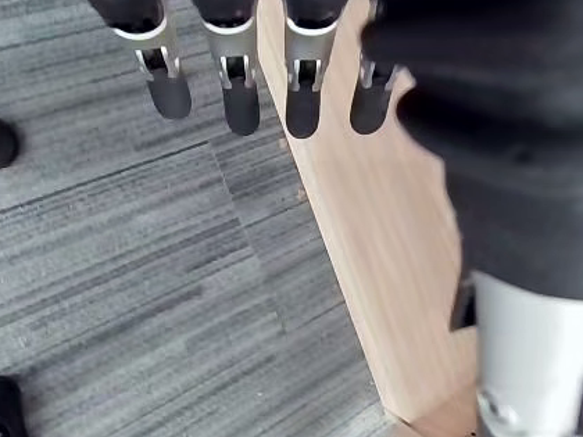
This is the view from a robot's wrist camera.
### Pixel 507,262 closer than 3 centimetres to the lens? (Y/N)
N.

### What distance separates pixel 151,408 from pixel 299,126 in cm? A rough figure will do.
54

### Check which of pixel 200,434 and pixel 299,126 is farther from the camera.
pixel 200,434

### Estimate the distance from the camera to pixel 164,346. (in cm) A rough figure will do.
58

### Tell me how far into the scene pixel 3,101 sits, measured from the camera. (in cm) A rough figure will do.
50

